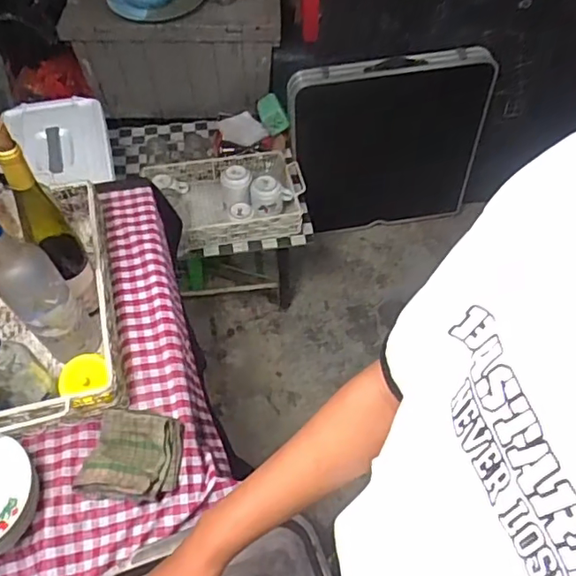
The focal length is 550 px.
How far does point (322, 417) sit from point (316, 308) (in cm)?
136.4

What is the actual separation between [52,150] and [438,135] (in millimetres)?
1178

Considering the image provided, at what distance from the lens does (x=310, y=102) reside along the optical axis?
1.616m

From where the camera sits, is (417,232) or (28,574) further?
(417,232)

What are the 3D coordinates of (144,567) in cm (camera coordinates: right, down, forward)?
(-18.5, 36.1, 71.4)

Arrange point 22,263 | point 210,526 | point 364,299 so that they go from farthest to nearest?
point 364,299 → point 22,263 → point 210,526

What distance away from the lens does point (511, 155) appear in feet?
6.386

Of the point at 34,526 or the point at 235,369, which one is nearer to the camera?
the point at 34,526

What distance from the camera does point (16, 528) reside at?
67.6 cm

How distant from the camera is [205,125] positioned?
5.812 ft

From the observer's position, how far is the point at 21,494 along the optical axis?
2.242 ft

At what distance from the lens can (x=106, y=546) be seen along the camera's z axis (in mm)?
716

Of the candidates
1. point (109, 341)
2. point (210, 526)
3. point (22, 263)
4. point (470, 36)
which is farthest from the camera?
point (470, 36)

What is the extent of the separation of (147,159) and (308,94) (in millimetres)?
517

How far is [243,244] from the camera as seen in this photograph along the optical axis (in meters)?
1.459

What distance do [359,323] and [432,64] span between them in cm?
82.9

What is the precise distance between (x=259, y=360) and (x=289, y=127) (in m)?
0.736

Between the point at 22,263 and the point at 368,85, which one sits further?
the point at 368,85

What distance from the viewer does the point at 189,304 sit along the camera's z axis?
5.941 ft

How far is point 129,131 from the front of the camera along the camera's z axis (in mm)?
1717

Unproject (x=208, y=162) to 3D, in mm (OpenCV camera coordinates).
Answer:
(-226, -358, 1583)

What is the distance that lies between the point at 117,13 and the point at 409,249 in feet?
3.941

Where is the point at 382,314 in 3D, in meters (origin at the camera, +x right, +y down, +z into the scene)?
(0.318, 0.090, 1.854)
